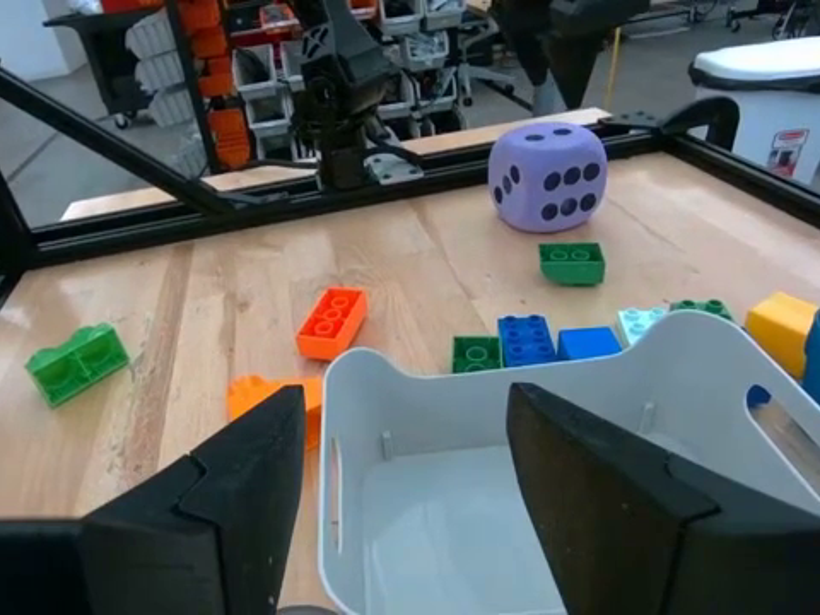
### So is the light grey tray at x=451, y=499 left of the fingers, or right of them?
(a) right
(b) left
a

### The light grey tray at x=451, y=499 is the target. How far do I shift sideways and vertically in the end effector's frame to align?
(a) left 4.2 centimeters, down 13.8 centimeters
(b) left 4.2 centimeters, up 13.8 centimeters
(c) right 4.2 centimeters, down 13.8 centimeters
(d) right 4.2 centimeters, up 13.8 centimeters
c

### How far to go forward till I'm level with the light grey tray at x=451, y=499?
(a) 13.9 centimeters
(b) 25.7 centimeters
a

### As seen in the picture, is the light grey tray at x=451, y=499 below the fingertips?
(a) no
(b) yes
b

